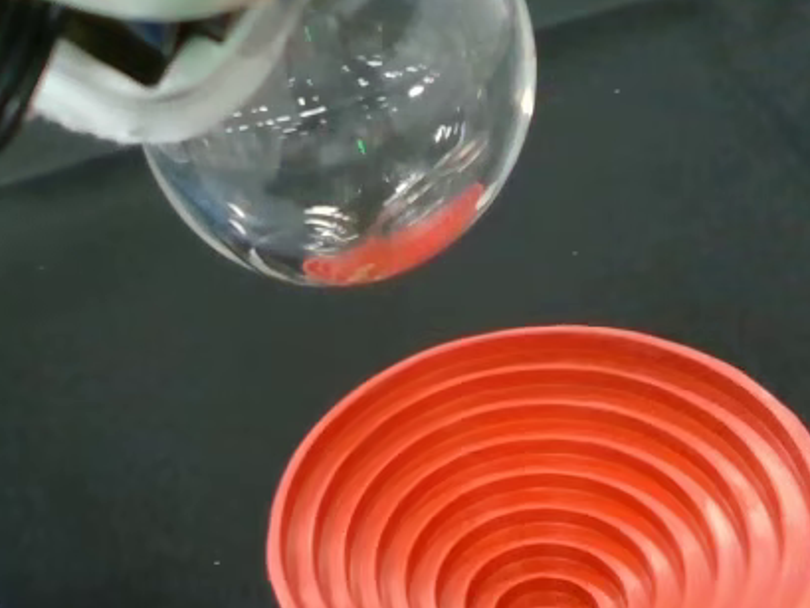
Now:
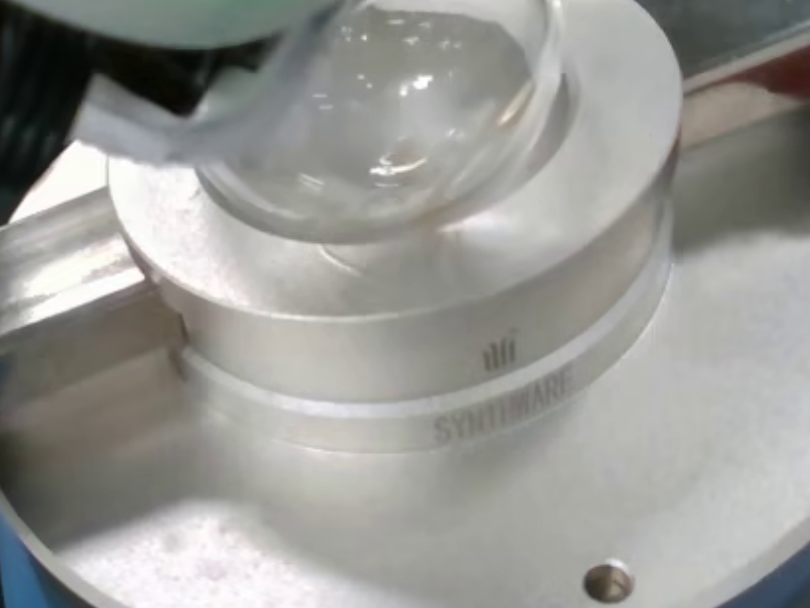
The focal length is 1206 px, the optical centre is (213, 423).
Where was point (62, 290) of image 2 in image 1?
out of view
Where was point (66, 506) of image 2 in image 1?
out of view
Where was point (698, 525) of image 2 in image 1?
out of view
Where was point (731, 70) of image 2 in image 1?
out of view
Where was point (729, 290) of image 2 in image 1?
out of view
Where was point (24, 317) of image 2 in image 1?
out of view
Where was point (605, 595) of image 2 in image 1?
out of view
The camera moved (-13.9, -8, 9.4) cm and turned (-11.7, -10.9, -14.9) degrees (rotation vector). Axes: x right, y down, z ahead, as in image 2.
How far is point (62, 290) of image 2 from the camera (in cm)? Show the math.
Match in image 1: out of view, so can't triangulate
Depth ≈ 16.8 cm
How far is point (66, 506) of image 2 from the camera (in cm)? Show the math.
Match in image 1: out of view, so can't triangulate
Depth ≈ 17.1 cm
